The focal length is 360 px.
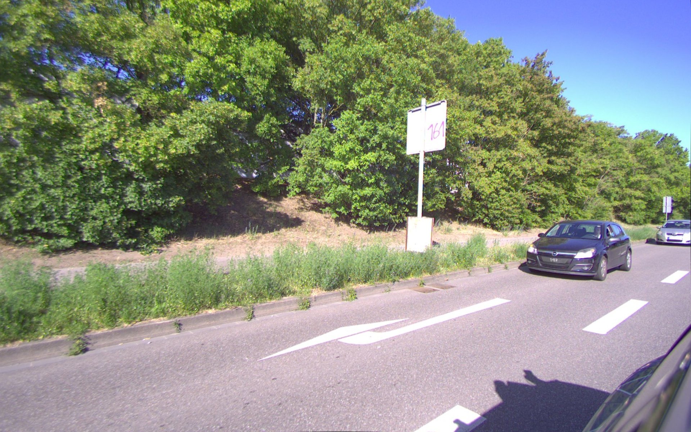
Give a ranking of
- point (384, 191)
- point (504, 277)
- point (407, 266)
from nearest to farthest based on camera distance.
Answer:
1. point (407, 266)
2. point (504, 277)
3. point (384, 191)

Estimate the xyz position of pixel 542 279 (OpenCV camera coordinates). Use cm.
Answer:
(480, 154, 851)

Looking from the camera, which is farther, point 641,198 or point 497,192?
point 641,198

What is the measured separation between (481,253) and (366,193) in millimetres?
5035

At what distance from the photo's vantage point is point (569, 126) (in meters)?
22.1

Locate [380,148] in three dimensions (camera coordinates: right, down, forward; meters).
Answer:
(1.42, -2.18, 12.85)

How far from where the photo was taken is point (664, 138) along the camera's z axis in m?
52.8

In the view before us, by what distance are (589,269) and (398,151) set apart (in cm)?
696

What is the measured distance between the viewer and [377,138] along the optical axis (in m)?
12.2

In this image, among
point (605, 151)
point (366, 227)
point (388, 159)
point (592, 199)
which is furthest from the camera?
point (605, 151)

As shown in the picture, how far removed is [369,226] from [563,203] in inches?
787

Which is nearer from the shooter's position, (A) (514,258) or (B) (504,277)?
(B) (504,277)

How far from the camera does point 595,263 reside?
8490 millimetres

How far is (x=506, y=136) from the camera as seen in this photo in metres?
19.7

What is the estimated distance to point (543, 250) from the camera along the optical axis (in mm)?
9270

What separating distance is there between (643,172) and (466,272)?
4625 cm

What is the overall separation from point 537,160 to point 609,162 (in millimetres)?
21189

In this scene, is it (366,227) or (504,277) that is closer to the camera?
(504,277)

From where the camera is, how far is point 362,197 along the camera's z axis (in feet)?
45.2

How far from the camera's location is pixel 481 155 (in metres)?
19.7

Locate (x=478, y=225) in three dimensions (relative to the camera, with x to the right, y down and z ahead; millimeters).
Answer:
(7882, 728, 20520)

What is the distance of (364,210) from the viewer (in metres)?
13.9

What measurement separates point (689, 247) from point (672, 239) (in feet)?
10.2
